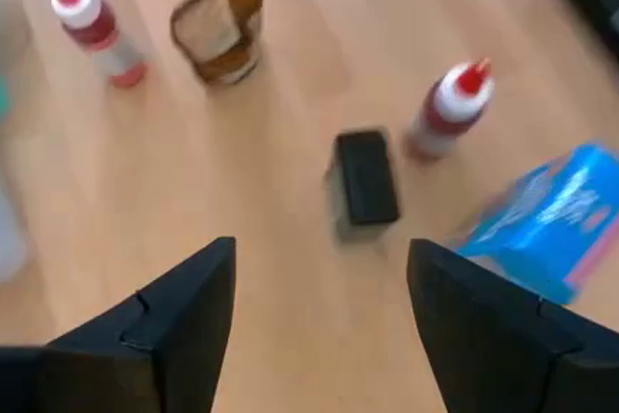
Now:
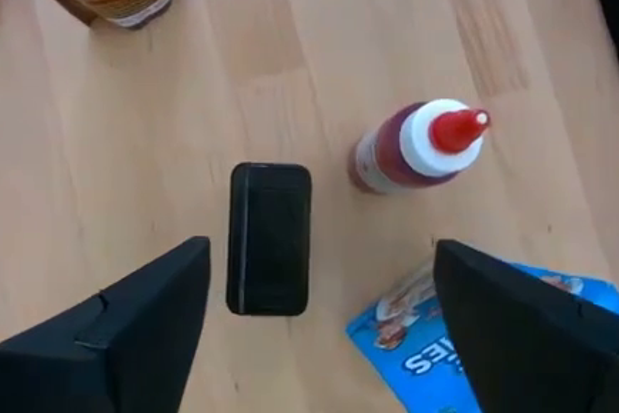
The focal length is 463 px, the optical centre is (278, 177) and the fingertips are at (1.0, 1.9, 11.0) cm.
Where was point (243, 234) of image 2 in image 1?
[350, 176]
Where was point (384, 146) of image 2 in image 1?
[427, 113]
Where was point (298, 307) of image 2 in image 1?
[393, 216]
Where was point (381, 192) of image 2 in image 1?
[434, 155]
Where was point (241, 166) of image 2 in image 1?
[339, 136]
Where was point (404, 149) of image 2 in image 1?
[440, 110]
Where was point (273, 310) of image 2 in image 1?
[377, 221]
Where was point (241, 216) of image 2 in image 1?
[346, 166]
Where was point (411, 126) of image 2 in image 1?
[441, 91]
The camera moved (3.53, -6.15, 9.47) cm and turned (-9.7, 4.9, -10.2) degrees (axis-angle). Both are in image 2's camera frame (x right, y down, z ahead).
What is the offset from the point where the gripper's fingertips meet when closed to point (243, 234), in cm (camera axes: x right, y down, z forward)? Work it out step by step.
In image 1: (350, 176)
Lens distortion: small
Without the rotation = (350, 176) rotated by (9.7, -4.9, 10.2) degrees = (317, 107)
Parallax in y = 107 - 234 = -127 px
Pixels from centre = 107 - 177 = -70 px
Depth = (focal length · move down - pixels from centre · move ahead) / parallax = (463 · (-6.15) - (-70) · 9.47) / (-127) = (-2847.45 - (-662.9)) / (-127) = -2184.55 / (-127) = 17.2 cm
Right of the camera = (x - centre x) · depth / focal length = (243 - 278) · 17.2 / 463 = -1.3 cm
Down from the camera = (y - centre y) · depth / focal length = (234 - 177) · 17.2 / 463 = 2.1 cm
Offset = (right, down, depth) - fingertips = (-1.3, 2.1, 17.2) - (1.0, 1.9, 11.0) = (-2.3, 0.2, 6.2) cm
Is that point where the fingertips would close? no
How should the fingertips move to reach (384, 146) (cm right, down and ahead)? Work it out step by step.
In image 1: (427, 113)
Lens distortion: small
Without the rotation = (427, 113) rotated by (9.7, -4.9, 10.2) degrees = (405, 58)
Parallax in y = 58 - 146 = -88 px
Pixels from centre = 58 - 177 = -119 px
Depth = (focal length · move down - pixels from centre · move ahead) / parallax = (463 · (-6.15) - (-119) · 9.47) / (-88) = (-2847.45 - (-1126.93)) / (-88) = -1720.52 / (-88) = 19.6 cm
Right of the camera = (x - centre x) · depth / focal length = (384 - 278) · 19.6 / 463 = 4.5 cm
Down from the camera = (y - centre y) · depth / focal length = (146 - 177) · 19.6 / 463 = -1.3 cm
Offset = (right, down, depth) - fingertips = (4.5, -1.3, 19.6) - (1.0, 1.9, 11.0) = (3.5, -3.2, 8.6) cm
Is that point where the fingertips would close? no
